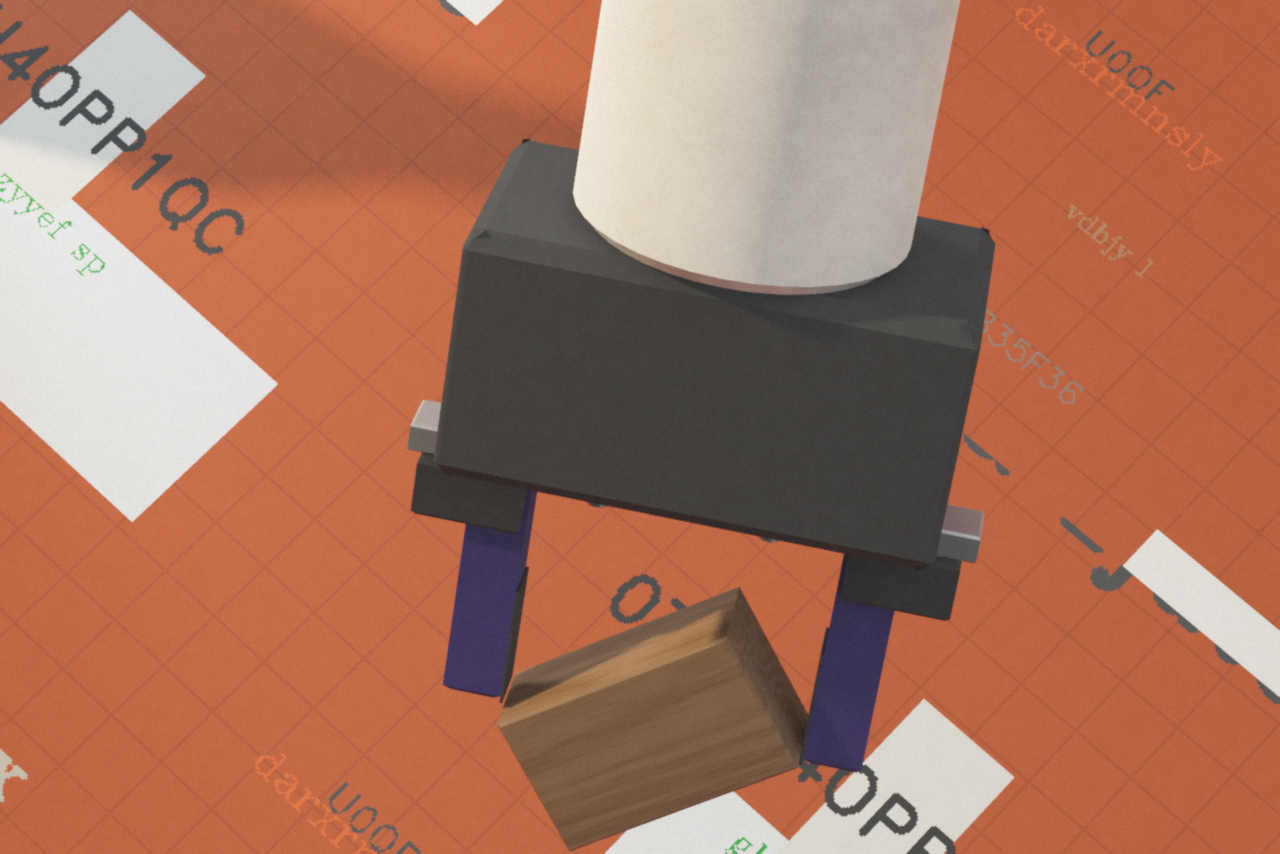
**What is the distance between point (x=628, y=429) and the block at pixel (x=654, y=720), measured point to point, in cm? Round it. Just the number.**
7

**Work out how far the block at pixel (x=654, y=720) is from the camera's viewpoint. I need it in cm. Round it. Just the number.**
70

**Compute the depth of point (x=666, y=679) in camera coordinates. I need it in cm. Round it. Just the number.**
69

**What's the distance to point (x=514, y=28) from the camera position, in cm? Round it. Just the number.**
101

**Please tell me the depth of point (x=839, y=278) as seen from the camera. I need it in cm. Round it. Just the number.**
64

